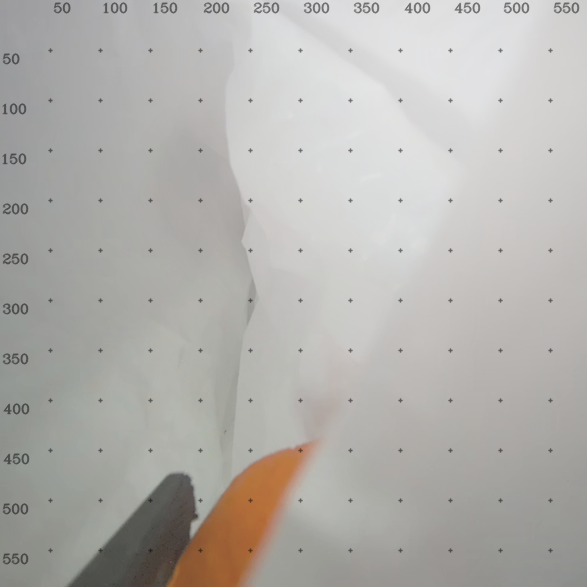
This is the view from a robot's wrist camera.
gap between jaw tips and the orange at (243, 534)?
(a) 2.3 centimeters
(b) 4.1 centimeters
(b)
